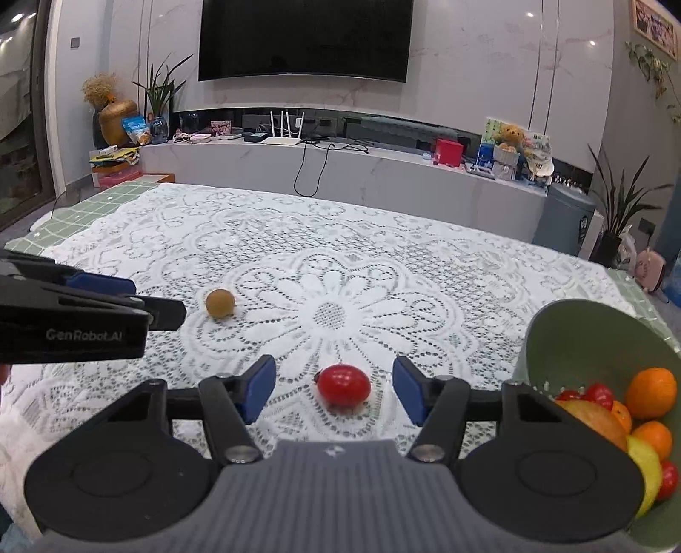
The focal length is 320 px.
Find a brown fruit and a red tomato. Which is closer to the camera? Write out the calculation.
Brown fruit: pixel (220, 303), depth ≈ 26.3 cm
Red tomato: pixel (344, 385), depth ≈ 19.6 cm
Compare the depths: 19.6 < 26.3
Closer to the camera: red tomato
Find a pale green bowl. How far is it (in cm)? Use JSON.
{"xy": [553, 323], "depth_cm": 18.6}
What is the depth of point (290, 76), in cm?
150.4
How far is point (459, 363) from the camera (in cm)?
24.7
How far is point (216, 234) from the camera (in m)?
0.408
